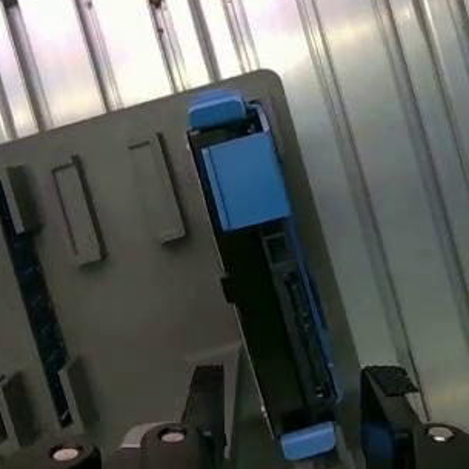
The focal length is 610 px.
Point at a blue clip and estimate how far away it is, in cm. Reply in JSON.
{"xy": [312, 442], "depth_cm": 18.0}
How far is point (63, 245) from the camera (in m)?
0.336
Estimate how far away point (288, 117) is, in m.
0.339
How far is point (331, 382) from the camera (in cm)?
19.6
